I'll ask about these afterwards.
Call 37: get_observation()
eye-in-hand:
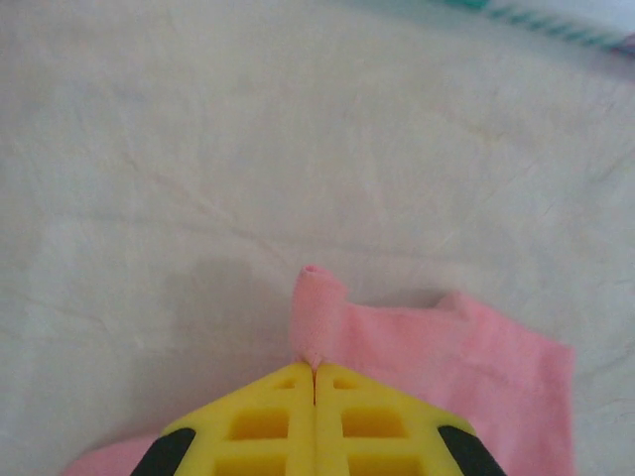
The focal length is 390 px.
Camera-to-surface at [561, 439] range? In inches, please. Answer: 6.4
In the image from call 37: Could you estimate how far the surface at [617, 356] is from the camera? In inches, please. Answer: 7.0
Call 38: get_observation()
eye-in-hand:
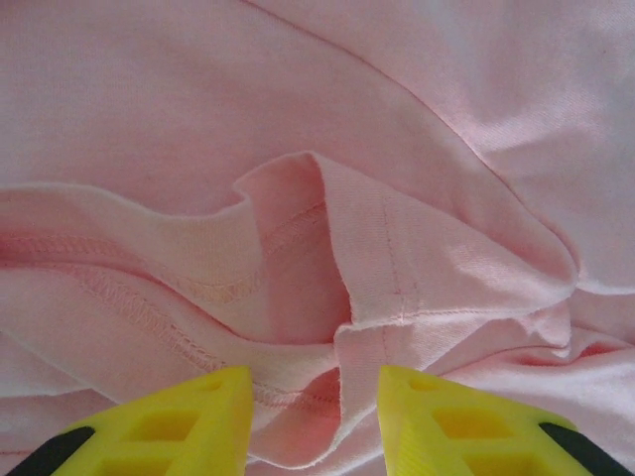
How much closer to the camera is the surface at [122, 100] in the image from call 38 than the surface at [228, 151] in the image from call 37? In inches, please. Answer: 1.4
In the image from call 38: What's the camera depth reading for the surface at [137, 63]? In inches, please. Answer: 4.2
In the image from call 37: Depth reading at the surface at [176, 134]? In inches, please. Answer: 5.6
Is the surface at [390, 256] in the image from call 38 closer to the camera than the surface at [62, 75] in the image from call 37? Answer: yes
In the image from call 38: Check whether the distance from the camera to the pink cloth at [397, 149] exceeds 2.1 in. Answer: yes
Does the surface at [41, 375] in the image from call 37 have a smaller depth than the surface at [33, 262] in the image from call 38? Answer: no
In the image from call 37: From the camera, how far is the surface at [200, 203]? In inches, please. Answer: 5.5
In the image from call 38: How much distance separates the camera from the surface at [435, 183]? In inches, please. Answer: 4.7
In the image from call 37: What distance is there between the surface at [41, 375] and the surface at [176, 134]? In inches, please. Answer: 3.6
